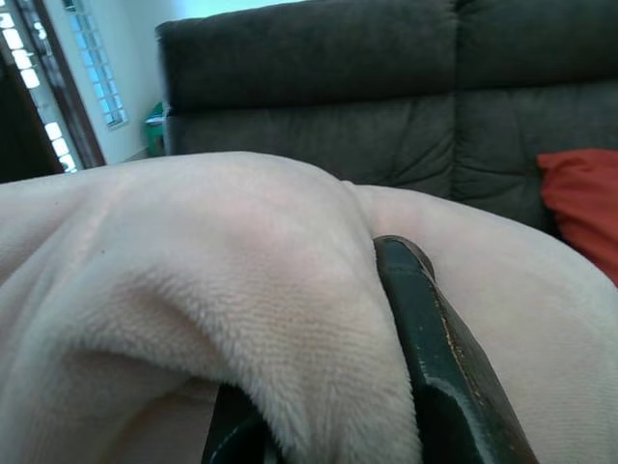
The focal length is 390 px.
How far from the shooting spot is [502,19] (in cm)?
82.6

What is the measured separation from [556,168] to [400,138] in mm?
336

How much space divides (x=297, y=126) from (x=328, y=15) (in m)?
0.242

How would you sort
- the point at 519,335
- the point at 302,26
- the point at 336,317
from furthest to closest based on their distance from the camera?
the point at 302,26
the point at 519,335
the point at 336,317

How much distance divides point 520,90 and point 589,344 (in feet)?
3.107

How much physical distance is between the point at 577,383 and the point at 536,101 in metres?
0.958

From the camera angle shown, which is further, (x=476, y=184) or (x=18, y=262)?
(x=476, y=184)

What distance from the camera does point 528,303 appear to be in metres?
0.083

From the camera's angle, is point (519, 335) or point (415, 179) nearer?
point (519, 335)

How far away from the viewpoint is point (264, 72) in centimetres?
86.6

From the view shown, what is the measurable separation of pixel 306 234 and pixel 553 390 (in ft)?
0.174

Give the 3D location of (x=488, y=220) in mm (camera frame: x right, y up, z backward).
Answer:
(51, 1, -110)

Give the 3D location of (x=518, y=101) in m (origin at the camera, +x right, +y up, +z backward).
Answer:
(0.466, 0.271, -0.861)

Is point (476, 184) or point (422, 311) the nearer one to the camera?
point (422, 311)

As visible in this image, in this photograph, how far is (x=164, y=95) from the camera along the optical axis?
3.107 feet

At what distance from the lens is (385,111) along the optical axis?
0.885 m

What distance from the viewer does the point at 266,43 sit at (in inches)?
33.62

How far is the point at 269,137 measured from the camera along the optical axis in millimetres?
897

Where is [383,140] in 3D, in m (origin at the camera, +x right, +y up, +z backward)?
(0.172, 0.187, -0.882)

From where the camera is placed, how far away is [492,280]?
0.295 ft

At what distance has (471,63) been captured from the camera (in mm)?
856

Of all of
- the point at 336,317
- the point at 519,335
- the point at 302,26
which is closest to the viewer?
the point at 336,317
